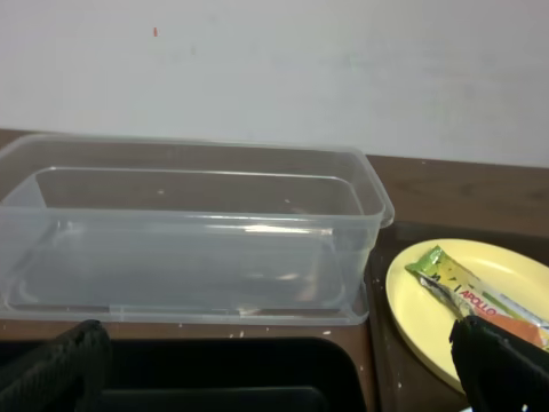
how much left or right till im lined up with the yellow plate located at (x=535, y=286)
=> 9.5 inches to the right
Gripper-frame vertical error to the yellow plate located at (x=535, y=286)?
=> 5.8 inches down
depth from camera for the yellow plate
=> around 13.5 inches
